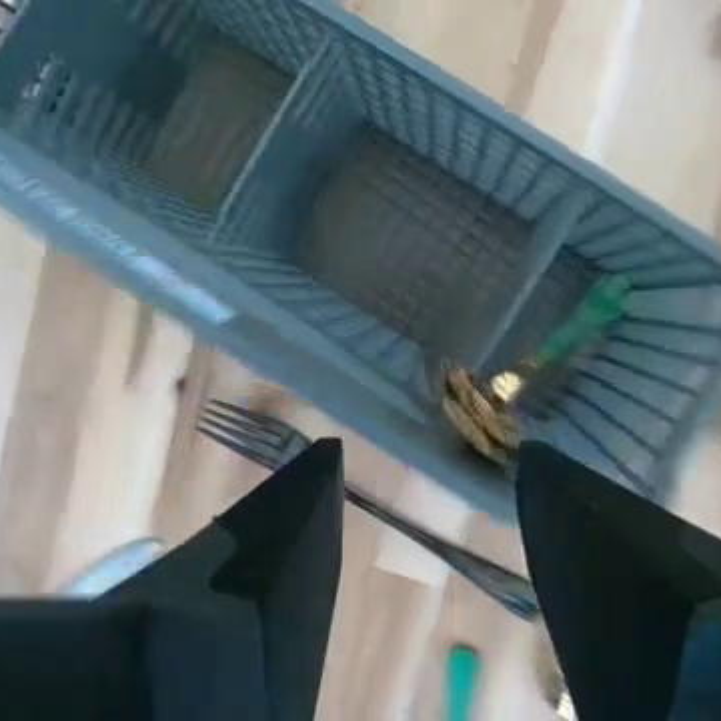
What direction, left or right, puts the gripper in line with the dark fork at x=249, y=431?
From what I can see, left.
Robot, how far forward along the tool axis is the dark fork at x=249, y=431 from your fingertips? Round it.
Around 9 in forward.
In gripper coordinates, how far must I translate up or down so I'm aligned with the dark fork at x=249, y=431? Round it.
Move 4 in down.
